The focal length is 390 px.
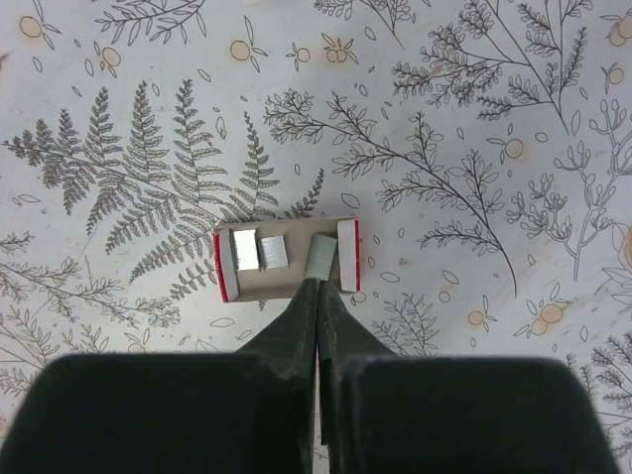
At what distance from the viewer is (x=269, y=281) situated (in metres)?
0.198

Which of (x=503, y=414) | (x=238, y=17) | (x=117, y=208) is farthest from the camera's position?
(x=117, y=208)

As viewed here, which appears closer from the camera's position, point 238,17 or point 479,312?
point 238,17

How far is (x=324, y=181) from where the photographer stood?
0.611ft

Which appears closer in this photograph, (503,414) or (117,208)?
(503,414)

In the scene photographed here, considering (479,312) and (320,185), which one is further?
(479,312)

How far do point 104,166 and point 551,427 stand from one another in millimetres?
197

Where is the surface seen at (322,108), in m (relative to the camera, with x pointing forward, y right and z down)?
(0.178, 0.003, -0.059)

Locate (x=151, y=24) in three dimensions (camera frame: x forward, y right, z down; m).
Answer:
(0.166, -0.071, -0.091)

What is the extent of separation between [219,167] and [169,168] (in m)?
0.024

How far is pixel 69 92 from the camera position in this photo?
6.80 inches

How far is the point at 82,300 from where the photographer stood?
0.651ft

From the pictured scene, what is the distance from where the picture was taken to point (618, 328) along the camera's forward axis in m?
0.212

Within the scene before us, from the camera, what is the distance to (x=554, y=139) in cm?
18.4

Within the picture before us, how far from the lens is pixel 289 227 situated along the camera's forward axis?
191 millimetres

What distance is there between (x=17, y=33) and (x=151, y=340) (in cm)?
15.2

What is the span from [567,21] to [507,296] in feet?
0.434

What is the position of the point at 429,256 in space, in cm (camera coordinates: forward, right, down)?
(19.8, 5.8, 1.0)

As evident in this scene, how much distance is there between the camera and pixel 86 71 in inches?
6.71

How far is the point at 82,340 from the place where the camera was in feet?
0.671

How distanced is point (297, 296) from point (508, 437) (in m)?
0.096

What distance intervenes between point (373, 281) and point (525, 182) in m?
0.089

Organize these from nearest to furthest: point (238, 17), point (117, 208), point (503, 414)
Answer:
point (503, 414) < point (238, 17) < point (117, 208)
